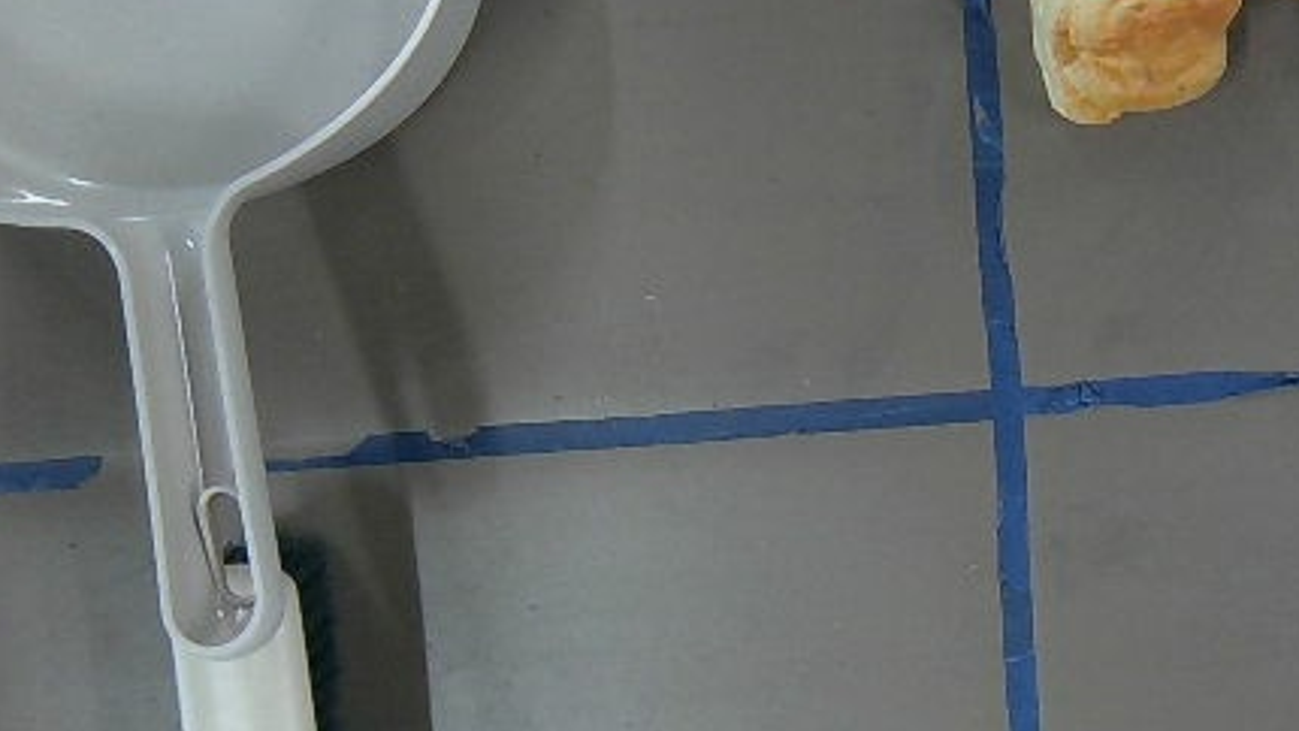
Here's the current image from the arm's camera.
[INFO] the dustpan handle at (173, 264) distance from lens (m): 0.398
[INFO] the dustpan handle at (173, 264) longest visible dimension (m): 0.126
